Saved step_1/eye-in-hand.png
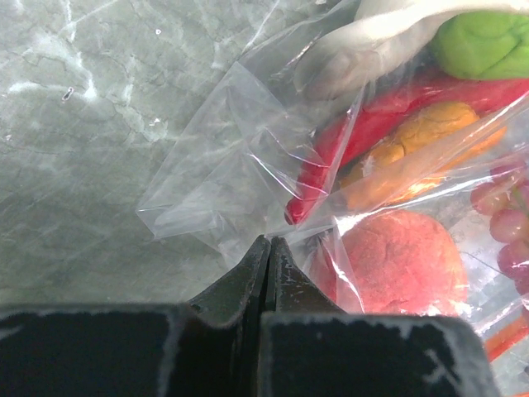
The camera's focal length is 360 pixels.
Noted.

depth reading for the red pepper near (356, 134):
15.3 centimeters
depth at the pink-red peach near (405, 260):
16.9 centimeters
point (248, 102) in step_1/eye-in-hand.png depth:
14.8 centimeters
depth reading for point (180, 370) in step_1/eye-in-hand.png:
3.5 centimeters
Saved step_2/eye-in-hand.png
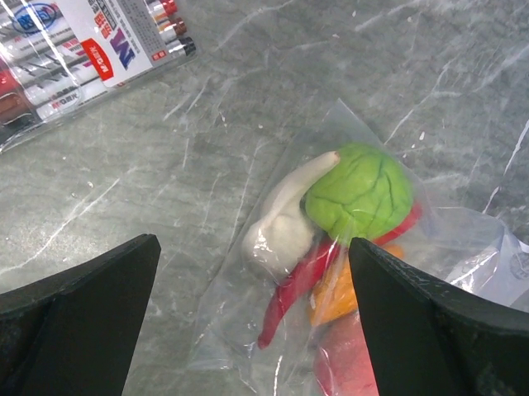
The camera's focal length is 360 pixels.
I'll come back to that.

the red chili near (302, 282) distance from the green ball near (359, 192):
8.8 centimeters
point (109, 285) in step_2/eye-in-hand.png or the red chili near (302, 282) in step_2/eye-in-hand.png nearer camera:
point (109, 285) in step_2/eye-in-hand.png
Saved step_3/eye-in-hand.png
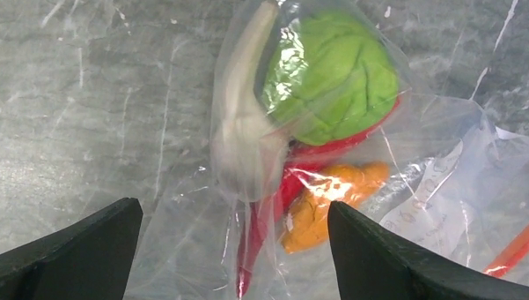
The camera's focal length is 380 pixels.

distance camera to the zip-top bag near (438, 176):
27.8 centimeters
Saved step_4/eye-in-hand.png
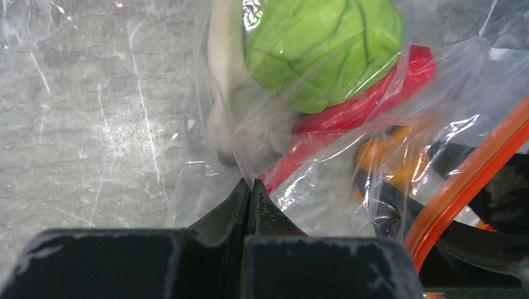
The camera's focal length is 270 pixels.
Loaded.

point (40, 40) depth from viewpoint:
13.4 centimeters
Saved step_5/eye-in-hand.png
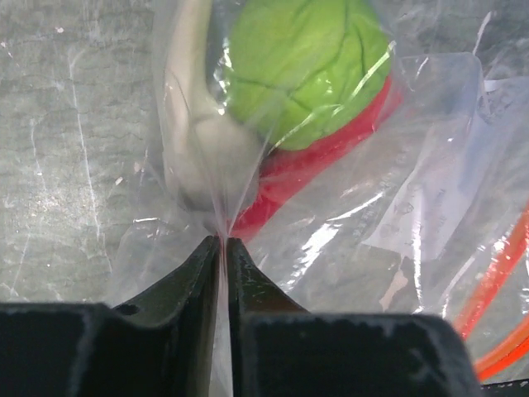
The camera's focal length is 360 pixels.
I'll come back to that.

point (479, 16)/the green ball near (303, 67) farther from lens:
point (479, 16)
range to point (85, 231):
19.1 centimeters
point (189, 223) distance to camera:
20.9 centimeters
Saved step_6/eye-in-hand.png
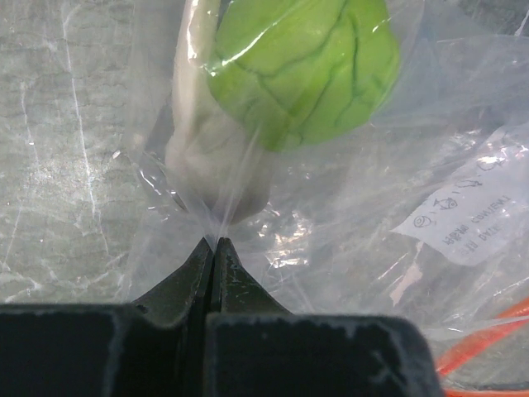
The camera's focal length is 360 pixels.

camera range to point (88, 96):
15.7 centimeters
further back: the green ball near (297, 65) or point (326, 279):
point (326, 279)
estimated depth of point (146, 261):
20.3 centimeters
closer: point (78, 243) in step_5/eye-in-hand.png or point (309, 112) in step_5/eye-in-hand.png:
point (309, 112) in step_5/eye-in-hand.png
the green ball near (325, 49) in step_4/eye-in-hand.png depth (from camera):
11.2 centimeters
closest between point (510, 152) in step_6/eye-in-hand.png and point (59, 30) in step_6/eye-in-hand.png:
point (59, 30) in step_6/eye-in-hand.png
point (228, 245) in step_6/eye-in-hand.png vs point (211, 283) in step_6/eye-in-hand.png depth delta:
3.1 centimeters
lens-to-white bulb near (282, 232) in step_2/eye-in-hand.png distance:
25.3 centimeters
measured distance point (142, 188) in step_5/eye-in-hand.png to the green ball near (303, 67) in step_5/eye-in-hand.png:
10.7 centimeters
